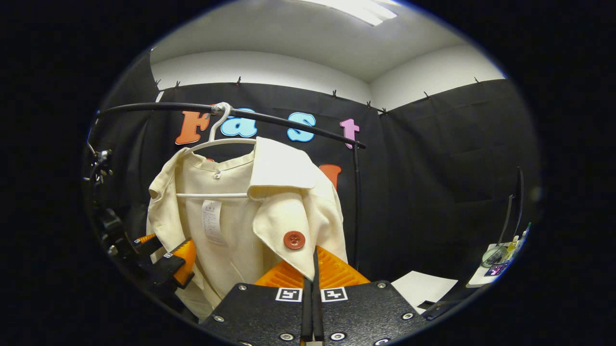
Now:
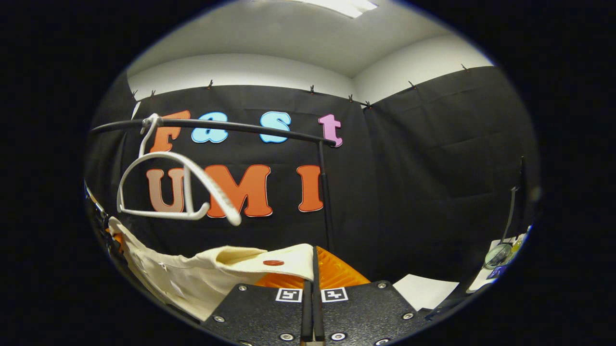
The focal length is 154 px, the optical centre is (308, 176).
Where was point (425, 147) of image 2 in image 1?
[435, 155]
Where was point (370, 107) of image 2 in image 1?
[386, 114]
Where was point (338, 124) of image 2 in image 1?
[357, 128]
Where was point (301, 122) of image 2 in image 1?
[325, 125]
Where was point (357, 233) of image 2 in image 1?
[367, 231]
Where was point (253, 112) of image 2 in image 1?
[281, 112]
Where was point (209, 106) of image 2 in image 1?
[237, 102]
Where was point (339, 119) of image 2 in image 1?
[358, 124]
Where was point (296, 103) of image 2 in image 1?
[319, 106]
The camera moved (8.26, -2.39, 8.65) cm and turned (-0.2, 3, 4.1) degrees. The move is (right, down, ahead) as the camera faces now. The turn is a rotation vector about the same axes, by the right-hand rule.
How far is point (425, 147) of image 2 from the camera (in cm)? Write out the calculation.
Same point in image 1: (435, 155)
Lens distortion: too large to triangulate
Estimated depth ≈ 83.1 cm
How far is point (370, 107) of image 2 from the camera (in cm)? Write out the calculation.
Same point in image 1: (386, 114)
Lens distortion: too large to triangulate
Estimated depth ≈ 132.8 cm
